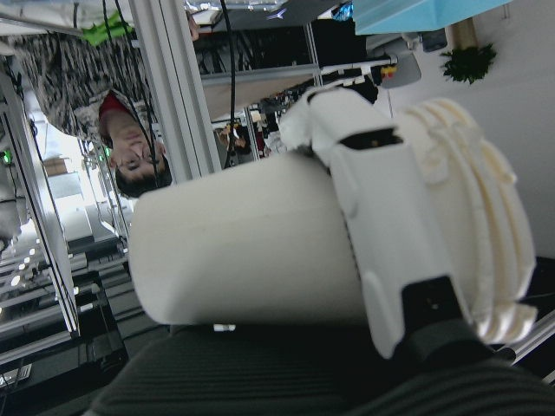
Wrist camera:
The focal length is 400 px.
**Question:** How far is the white cup at (242, 250) from me, looking through this camera?
**Answer:** About 122 millimeters

**Question:** Say the depth of the spot at (311, 230).
**Answer:** About 114 millimeters

**Question:** In terms of distance to the camera, which is greater: the spot at (182, 220) or the spot at (505, 373)?
**Answer:** The spot at (182, 220)

